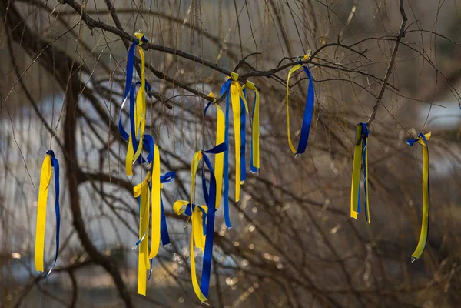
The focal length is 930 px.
1. Find the depth of the blue ribbon at pixel [209, 218]. Report lengths in metres. No need to be exact. Reply in plain English.
The camera sees the blue ribbon at pixel [209, 218] at a depth of 2.4 meters.
2. Give the depth of the yellow ribbon at pixel [137, 112] relative to the camera. Report lengths in metres. No need to be exact. Reply in plain English.
Looking through the camera, the yellow ribbon at pixel [137, 112] is about 2.3 meters away.
3. How much distance lies between the yellow ribbon at pixel [137, 112] and the blue ribbon at pixel [209, 218], point to point? Report lengths in metres. No need to be exact. Reply in plain English.
The blue ribbon at pixel [209, 218] lies at a distance from the yellow ribbon at pixel [137, 112] of about 0.3 meters.
